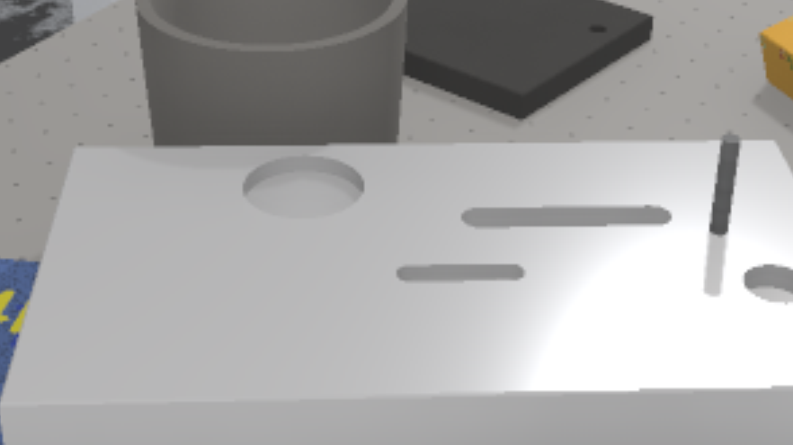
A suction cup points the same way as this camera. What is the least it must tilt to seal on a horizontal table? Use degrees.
57
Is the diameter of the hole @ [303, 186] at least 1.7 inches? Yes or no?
No.
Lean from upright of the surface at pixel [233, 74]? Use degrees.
2
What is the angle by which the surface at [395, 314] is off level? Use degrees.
0
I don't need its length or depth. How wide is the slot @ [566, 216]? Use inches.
0.3
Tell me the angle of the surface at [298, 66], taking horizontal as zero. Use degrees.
88
